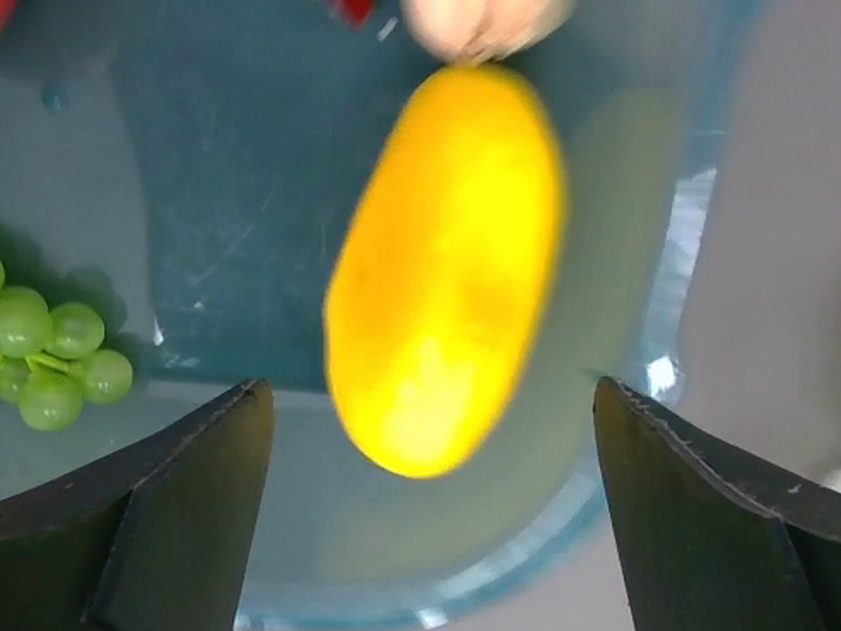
What direction should the gripper shift laterally to get farther from the teal tray @ <214, 156>?

right

The teal tray @ <214, 156> is the target. Which way does the yellow fruit @ <445, 264> have to move in the image to reach it, right or left?

left

So if the arm pushes the gripper 8.7 centimetres forward, do the fingertips end up past the yellow fruit @ <445, 264> or not? (yes/no)

yes

In the image, going from the yellow fruit @ <445, 264> to the teal tray @ <214, 156>, is the direction up or down?

up

